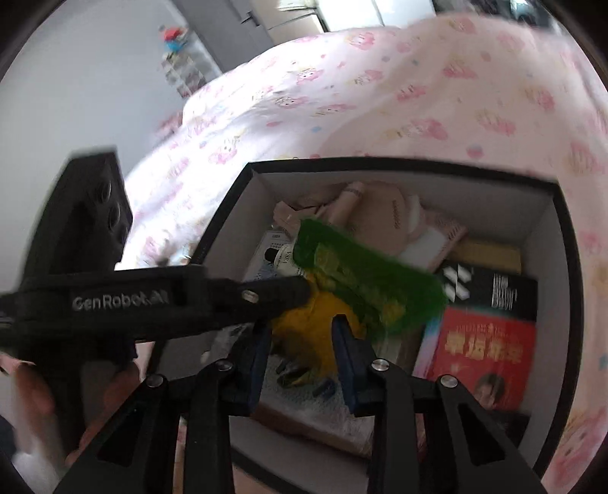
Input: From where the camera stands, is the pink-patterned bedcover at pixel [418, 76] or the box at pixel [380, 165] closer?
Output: The box.
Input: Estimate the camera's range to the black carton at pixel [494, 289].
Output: About 13.6 centimetres from the camera.
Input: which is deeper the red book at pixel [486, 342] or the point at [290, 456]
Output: Probably the point at [290, 456].
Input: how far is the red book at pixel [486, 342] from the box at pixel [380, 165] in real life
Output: Around 16.2 centimetres, point to point.
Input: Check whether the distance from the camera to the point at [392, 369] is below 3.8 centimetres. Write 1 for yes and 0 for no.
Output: 0
